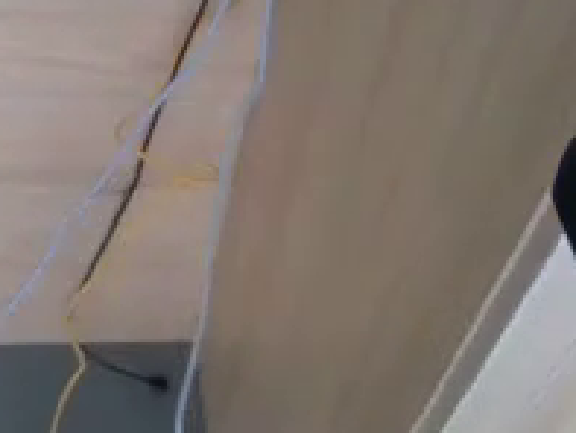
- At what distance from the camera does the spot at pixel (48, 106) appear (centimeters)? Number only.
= 92.7
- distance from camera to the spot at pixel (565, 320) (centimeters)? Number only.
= 49.8
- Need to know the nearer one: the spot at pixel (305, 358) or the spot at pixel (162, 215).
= spot at pixel (305, 358)
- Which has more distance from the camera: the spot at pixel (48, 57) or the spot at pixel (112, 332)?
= spot at pixel (112, 332)
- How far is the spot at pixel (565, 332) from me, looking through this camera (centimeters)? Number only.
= 50.4
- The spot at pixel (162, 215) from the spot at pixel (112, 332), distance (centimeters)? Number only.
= 22.3
